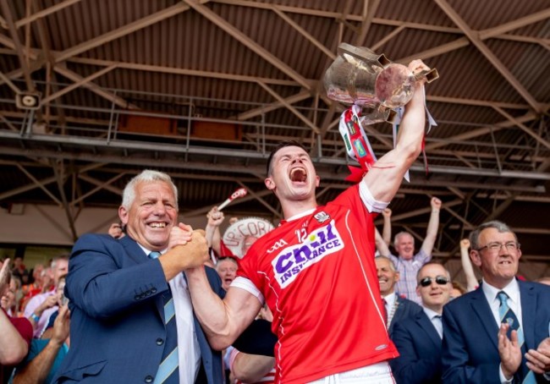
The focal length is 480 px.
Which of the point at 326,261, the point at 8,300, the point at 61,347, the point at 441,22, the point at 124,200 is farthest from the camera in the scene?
the point at 441,22

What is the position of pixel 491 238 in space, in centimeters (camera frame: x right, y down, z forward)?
(146, 31, 327)

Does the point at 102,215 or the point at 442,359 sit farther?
the point at 102,215

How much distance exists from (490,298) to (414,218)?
12756 mm

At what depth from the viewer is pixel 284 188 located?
7.74 ft

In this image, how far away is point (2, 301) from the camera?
4016 millimetres

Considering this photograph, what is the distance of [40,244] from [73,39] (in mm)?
7474

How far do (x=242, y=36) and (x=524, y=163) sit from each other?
823 cm

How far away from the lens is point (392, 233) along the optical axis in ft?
52.1

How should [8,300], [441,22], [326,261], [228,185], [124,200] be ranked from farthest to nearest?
1. [228,185]
2. [441,22]
3. [8,300]
4. [124,200]
5. [326,261]

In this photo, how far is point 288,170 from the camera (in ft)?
7.89

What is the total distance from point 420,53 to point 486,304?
727 centimetres

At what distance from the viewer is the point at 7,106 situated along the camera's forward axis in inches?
432

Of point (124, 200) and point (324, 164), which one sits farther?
point (324, 164)

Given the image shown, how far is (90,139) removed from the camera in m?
8.66

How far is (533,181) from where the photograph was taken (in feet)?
34.1

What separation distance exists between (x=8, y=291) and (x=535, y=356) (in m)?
3.84

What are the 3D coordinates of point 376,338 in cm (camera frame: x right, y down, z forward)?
(38, 55, 180)

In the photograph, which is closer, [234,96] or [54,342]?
[54,342]

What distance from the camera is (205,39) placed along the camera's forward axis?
909cm

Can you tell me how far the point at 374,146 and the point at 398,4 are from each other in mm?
3858

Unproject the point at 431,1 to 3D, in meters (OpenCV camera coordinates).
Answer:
(2.76, -3.35, 8.51)

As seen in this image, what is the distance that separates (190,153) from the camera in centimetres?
916
